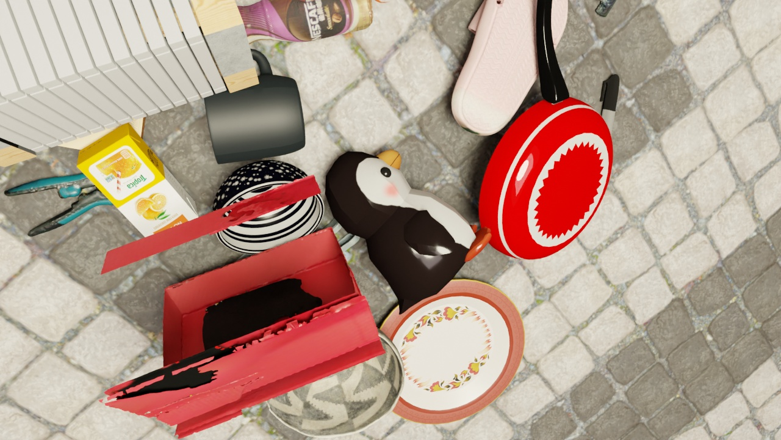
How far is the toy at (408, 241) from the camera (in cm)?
64.8
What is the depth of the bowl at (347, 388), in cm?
71.4
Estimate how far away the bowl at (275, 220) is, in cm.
62.9
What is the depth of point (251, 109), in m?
0.556
